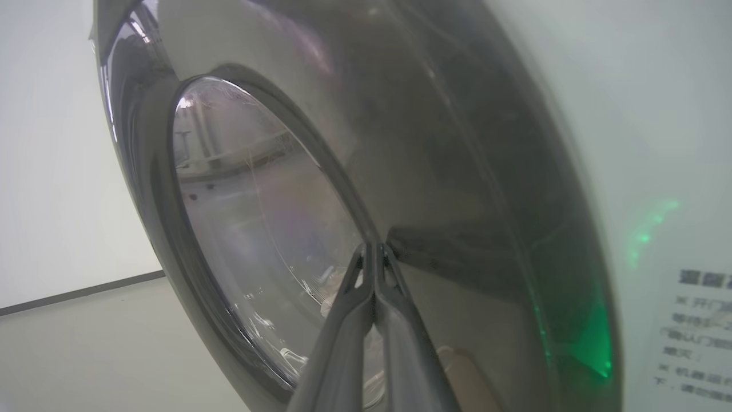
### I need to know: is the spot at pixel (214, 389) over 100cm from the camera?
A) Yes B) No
B

